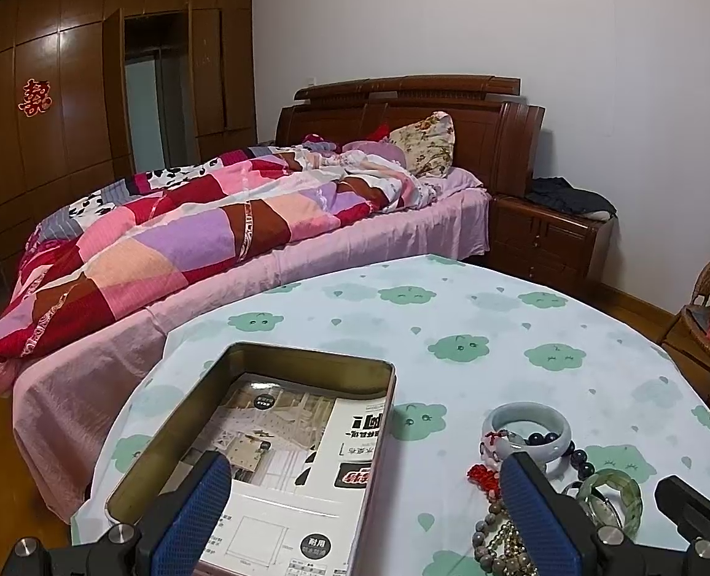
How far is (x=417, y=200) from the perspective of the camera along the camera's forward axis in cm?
149.1

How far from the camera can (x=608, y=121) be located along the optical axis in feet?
4.728

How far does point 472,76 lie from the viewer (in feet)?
5.892

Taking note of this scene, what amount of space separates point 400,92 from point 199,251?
178.4cm

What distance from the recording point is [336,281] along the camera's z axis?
0.529m

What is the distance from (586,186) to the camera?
1.651 m

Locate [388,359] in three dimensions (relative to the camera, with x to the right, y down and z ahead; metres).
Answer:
(0.034, 0.072, 0.380)

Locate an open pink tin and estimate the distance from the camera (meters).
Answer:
(262, 476), 0.246 meters

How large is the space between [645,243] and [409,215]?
124.6cm

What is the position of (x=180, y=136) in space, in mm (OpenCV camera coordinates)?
(-1672, -1542, 3211)

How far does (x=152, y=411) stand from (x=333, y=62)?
296.3cm

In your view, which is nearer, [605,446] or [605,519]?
[605,519]

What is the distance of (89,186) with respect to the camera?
100.17 inches

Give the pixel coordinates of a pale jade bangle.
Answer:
[529, 427]

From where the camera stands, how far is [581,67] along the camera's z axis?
1427mm

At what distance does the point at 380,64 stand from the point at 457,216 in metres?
1.488

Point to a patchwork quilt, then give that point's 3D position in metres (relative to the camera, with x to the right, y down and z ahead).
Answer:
(213, 237), at (-0.380, -0.147, 0.971)

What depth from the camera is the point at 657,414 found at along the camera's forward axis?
10.51 inches

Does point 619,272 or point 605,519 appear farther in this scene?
point 619,272

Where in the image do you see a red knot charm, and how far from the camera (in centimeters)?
(483,476), 23.4 centimeters

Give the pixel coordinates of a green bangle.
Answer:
(615, 497)

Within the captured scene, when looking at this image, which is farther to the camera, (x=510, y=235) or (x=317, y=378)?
(x=510, y=235)
